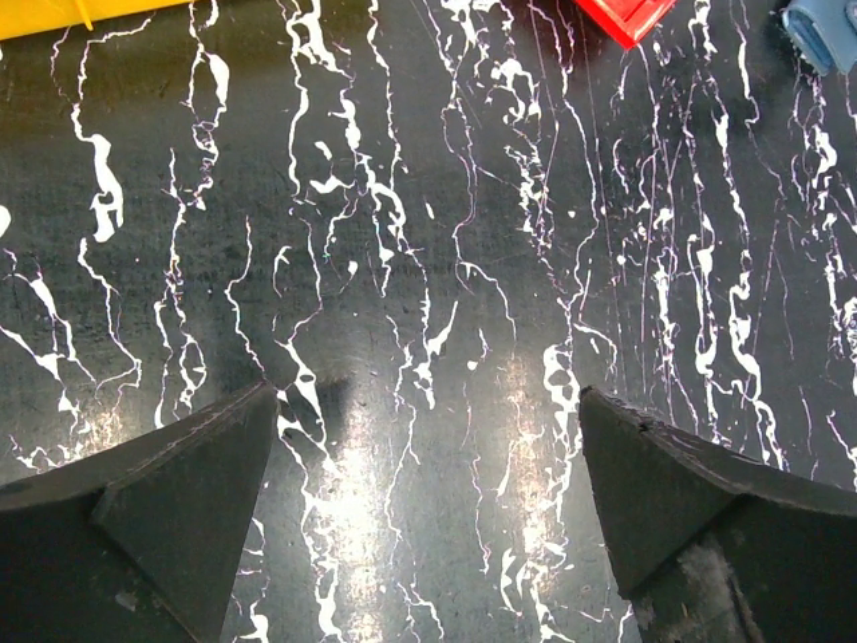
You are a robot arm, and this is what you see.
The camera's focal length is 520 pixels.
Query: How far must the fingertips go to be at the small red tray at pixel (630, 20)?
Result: About 31.5cm.
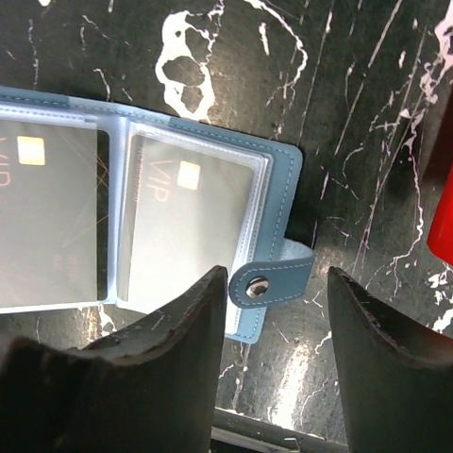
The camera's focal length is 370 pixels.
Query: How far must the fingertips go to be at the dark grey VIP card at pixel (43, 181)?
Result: About 10.2cm.
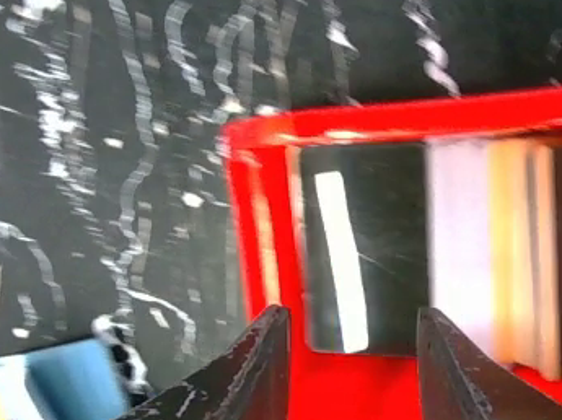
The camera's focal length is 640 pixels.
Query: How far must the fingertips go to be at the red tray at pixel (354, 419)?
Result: About 9.4cm.
